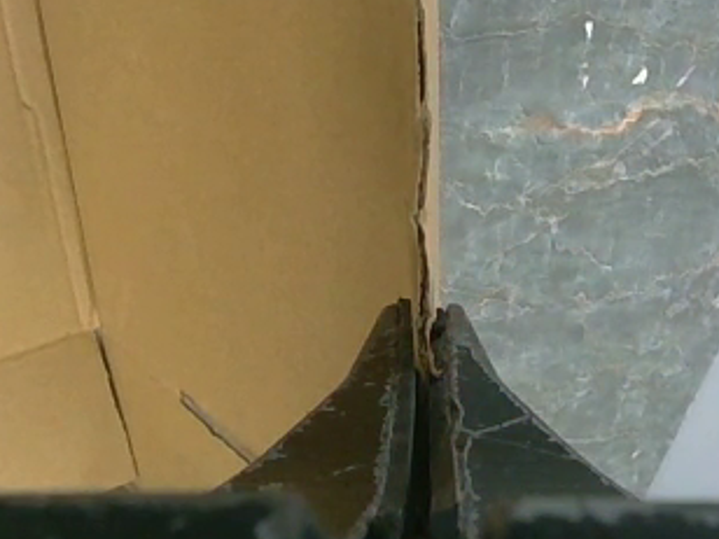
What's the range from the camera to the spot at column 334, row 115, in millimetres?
171
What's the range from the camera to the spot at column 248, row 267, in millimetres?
226
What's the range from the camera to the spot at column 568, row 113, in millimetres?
421
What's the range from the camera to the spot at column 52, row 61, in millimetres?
295
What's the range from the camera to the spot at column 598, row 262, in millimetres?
473
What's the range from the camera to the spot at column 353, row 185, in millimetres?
172
